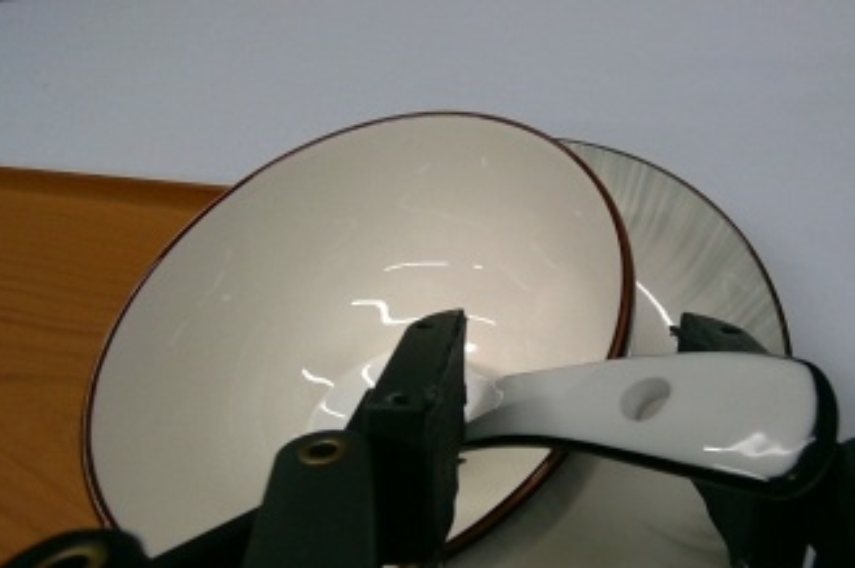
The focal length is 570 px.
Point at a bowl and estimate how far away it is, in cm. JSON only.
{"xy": [434, 212], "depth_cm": 15.6}
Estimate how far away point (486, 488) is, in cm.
14.3
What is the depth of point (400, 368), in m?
0.081
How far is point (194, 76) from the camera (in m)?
0.367
